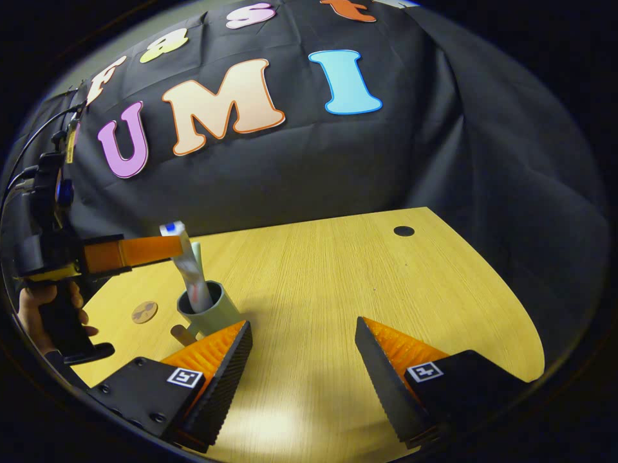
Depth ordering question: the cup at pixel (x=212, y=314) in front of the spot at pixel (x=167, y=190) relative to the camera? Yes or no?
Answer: Yes.
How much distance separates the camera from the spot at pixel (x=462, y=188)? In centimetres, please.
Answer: 56.6 centimetres, roughly.
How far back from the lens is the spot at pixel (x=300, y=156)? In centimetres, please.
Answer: Close to 56.1 centimetres.
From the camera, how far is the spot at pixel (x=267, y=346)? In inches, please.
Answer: I'd say 10.0 inches.
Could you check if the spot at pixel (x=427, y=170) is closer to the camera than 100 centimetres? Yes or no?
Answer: Yes.
